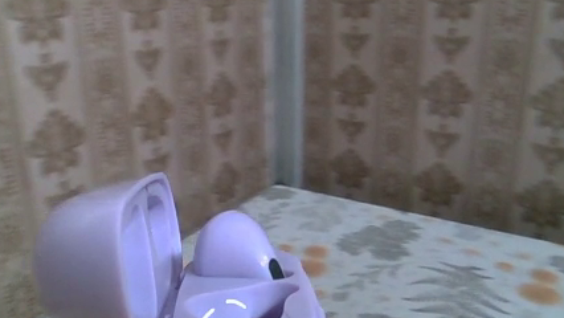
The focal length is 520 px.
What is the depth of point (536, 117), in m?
0.664
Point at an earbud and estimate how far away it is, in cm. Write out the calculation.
Position in the image: (232, 245)
Edges: (197, 242), (271, 246)
Size in pixels = √((271 − 197)² + (246 − 242)²) = 74 px
Actual size ≈ 1.2 cm
Depth = focal length × actual size / size in pixels = 520 × 1.2 / 74 = 8.4 cm
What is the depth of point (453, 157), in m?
0.740
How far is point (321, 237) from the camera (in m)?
0.662
